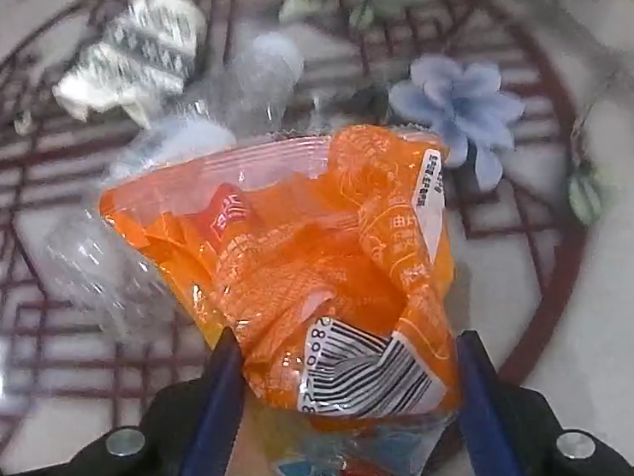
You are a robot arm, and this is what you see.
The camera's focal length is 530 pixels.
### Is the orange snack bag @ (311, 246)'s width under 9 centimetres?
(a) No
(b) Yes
b

